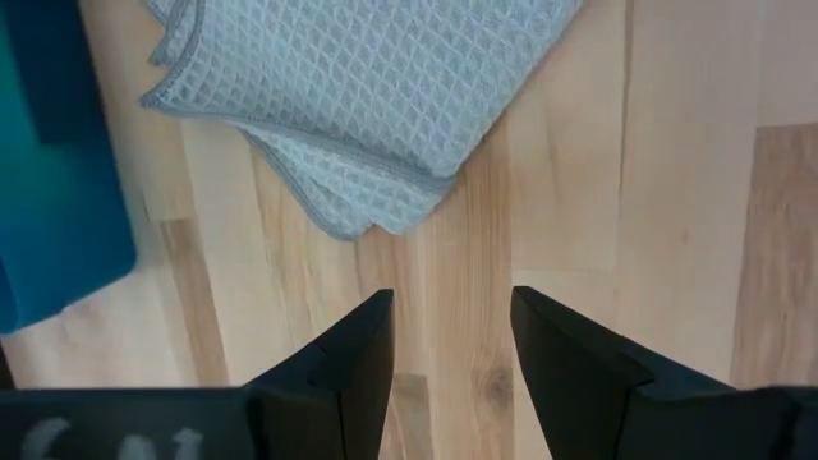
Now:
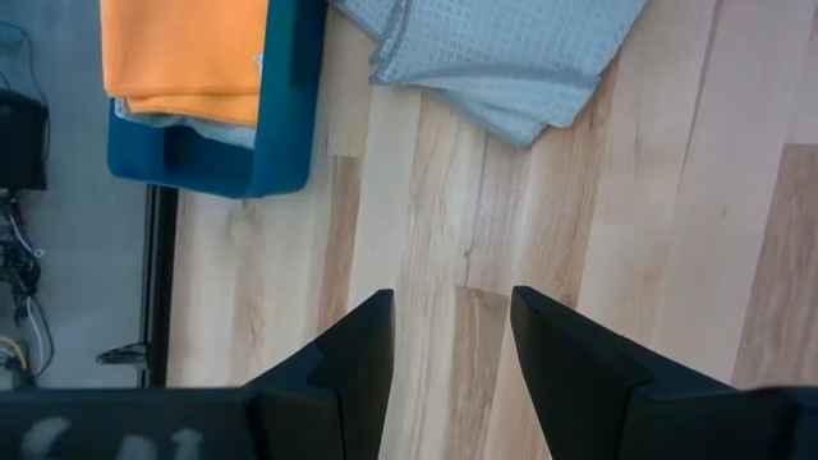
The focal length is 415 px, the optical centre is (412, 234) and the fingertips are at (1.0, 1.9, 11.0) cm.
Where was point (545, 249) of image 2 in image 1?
[458, 315]
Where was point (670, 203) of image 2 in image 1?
[611, 234]
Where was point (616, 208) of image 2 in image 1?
[540, 252]
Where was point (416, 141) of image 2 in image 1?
[257, 194]
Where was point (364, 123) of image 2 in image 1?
[183, 172]
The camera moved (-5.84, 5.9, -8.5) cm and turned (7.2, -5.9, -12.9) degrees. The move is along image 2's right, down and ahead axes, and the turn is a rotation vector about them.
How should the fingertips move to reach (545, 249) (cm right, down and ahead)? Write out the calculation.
Match in image 1: (458, 315)
Lens distortion: small
Without the rotation = (458, 315) rotated by (-7.2, 5.9, 12.9) degrees = (478, 386)
Disparity in y = 386 - 249 = 137 px
Pixels from centre = 386 - 234 = 152 px
Depth = (focal length × move down - pixels from centre × move ahead) / disparity = (415 × 5.9 - 152 × (-8.5)) / 137 = (2448.5 - (-1292)) / 137 = 3740.5 / 137 = 27.3 cm
Right of the camera = (x - centre x) × depth / focal length = (545 - 412) × 27.3 / 415 = 8.7 cm
Down from the camera = (y - centre y) × depth / focal length = (249 - 234) × 27.3 / 415 = 1.0 cm
Offset = (right, down, depth) - fingertips = (8.7, 1.0, 27.3) - (1.0, 1.9, 11.0) = (7.7, -0.9, 16.3) cm
Would the fingertips close on that exact spot? no
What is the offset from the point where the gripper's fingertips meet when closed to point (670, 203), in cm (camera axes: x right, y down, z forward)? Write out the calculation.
Match in image 1: (611, 234)
Lens distortion: small
Without the rotation = (611, 234) rotated by (-7.2, 5.9, 12.9) degrees = (658, 341)
Disparity in y = 341 - 203 = 138 px
Pixels from centre = 341 - 234 = 107 px
Depth = (focal length × move down - pixels from centre × move ahead) / disparity = (415 × 5.9 - 107 × (-8.5)) / 138 = (2448.5 - (-909.5)) / 138 = 3358 / 138 = 24.3 cm
Right of the camera ≈ 15.3 cm
Down from the camera ≈ -1.8 cm
Offset = (right, down, depth) - fingertips = (15.3, -1.8, 24.3) - (1.0, 1.9, 11.0) = (14.3, -3.7, 13.3) cm
Would the fingertips close on that exact spot? no
